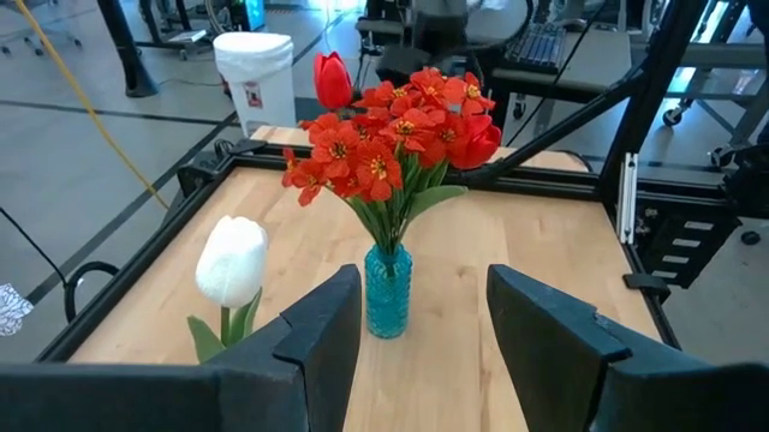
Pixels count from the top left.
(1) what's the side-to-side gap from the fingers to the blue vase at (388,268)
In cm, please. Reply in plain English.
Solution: Something like 1.0 cm to the left.
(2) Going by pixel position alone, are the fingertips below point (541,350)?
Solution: No.
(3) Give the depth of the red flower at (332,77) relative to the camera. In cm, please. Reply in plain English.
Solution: About 32.3 cm from the camera.
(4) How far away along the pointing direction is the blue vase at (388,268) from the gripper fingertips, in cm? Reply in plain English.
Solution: 29.2 cm.
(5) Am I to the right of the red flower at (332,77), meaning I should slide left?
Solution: yes
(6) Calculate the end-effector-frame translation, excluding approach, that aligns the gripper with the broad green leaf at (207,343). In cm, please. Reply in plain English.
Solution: Move 10.0 cm to the left and 6.8 cm down to align with the broad green leaf at (207,343).
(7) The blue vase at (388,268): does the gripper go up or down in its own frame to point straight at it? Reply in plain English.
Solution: To aim directly at the blue vase at (388,268), the end effector must shift, in its own frame, down.
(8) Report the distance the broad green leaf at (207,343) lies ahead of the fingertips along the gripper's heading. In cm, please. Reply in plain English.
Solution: It's 6.3 cm.
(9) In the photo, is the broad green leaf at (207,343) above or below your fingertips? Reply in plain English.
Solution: The broad green leaf at (207,343) appears below the fingertips in the photo.
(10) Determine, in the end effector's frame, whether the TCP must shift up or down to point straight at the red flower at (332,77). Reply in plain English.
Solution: For pointing at the red flower at (332,77), the required vertical shift in the tool frame is up.
